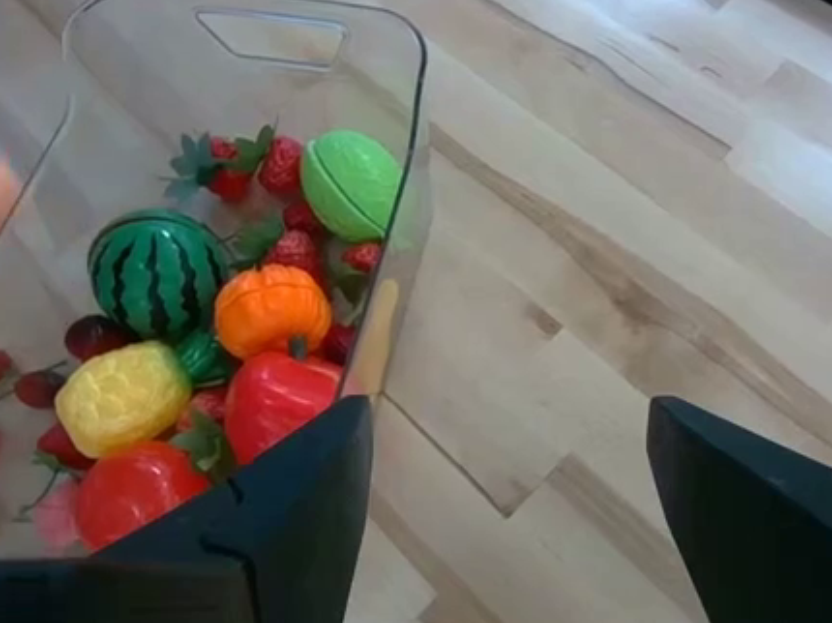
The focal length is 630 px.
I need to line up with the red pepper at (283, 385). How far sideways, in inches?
3.4 in to the left.
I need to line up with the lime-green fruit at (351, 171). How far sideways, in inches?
2.7 in to the left.
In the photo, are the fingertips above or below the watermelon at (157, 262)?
Below.
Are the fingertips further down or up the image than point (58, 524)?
Up.
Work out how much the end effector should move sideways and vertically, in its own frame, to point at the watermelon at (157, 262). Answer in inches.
5.9 in to the left, then 0.9 in down.
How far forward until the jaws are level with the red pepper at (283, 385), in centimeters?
13.6 cm.
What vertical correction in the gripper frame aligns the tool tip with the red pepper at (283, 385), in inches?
2.5 in down.
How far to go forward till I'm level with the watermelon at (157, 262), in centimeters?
17.7 cm.
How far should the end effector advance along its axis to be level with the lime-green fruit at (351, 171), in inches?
8.6 in.
